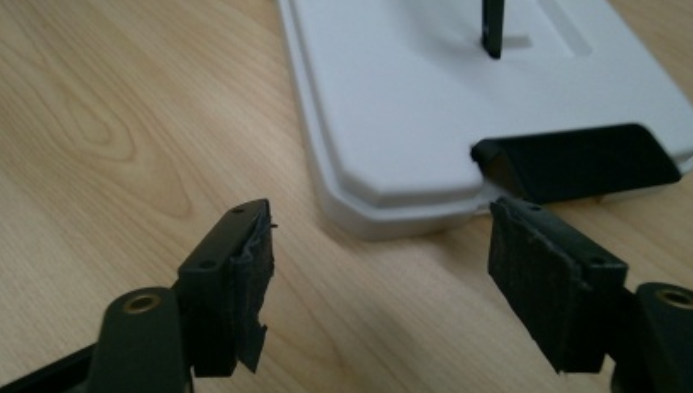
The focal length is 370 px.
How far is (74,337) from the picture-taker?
12.1 centimetres

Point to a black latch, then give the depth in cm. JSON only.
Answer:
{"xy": [578, 160], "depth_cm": 13.0}

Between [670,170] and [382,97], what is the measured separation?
0.11 metres

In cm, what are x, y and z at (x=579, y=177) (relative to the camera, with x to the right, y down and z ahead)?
(8.1, -0.6, 12.6)

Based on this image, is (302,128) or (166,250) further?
(302,128)

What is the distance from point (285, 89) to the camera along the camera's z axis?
0.597 feet

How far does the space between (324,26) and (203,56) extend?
0.214ft

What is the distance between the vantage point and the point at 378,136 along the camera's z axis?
0.14 metres

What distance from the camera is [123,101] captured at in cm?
16.6

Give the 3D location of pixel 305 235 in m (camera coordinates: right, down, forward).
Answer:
(-0.016, 0.016, 0.148)

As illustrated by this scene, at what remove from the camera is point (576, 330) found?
0.221 feet

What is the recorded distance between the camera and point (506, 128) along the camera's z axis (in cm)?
14.8

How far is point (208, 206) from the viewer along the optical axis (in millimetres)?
148

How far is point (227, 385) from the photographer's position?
0.394 feet

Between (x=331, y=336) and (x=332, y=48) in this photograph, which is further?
(x=332, y=48)

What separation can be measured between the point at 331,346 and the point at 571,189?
9.8 centimetres

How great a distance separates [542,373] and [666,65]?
0.22 meters

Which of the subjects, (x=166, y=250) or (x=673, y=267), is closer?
(x=166, y=250)
